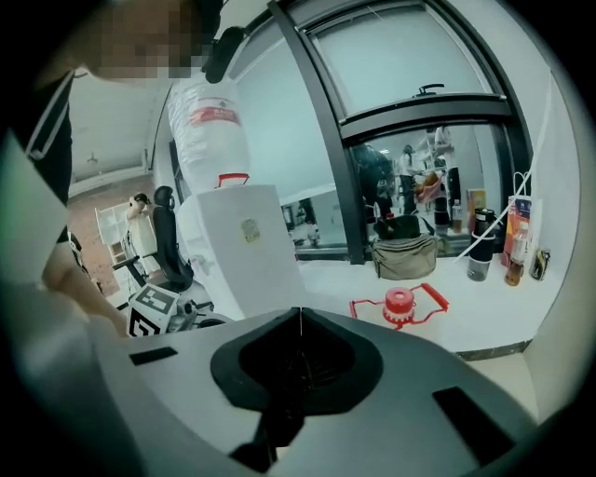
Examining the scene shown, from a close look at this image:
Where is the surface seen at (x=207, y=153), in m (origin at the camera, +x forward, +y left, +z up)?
(0.336, 0.279, 0.259)

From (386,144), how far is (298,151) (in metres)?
0.489

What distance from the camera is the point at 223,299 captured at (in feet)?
1.246

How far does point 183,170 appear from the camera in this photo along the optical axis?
0.354 metres

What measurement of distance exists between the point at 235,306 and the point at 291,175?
772 millimetres

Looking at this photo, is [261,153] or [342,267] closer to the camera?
[342,267]

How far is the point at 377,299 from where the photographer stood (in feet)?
1.461

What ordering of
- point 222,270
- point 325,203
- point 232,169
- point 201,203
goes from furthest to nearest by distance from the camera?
point 325,203
point 232,169
point 222,270
point 201,203

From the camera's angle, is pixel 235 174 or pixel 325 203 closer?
pixel 235 174

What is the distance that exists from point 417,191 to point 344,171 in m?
0.443

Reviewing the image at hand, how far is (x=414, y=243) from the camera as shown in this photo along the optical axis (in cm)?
42.0

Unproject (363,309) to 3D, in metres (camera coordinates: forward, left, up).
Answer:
(0.310, -0.155, -0.173)

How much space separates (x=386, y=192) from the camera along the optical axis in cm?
68.6

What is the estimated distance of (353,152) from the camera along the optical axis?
24.81 inches

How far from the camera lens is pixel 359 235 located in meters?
0.645

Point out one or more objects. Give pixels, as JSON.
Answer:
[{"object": "window ledge", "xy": [466, 317]}]

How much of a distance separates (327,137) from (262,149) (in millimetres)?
521

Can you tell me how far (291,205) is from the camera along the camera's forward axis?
0.974 meters
